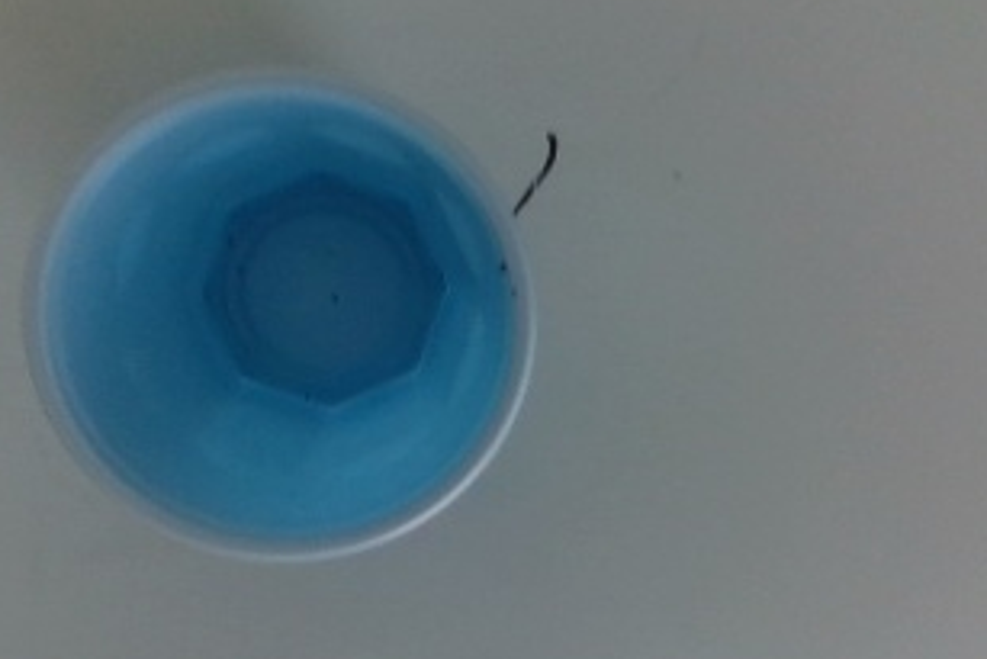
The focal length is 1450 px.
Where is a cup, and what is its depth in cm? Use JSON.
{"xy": [287, 316], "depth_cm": 29.1}
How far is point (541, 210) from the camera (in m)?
0.293
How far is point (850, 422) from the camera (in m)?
0.304
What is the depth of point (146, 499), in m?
0.227
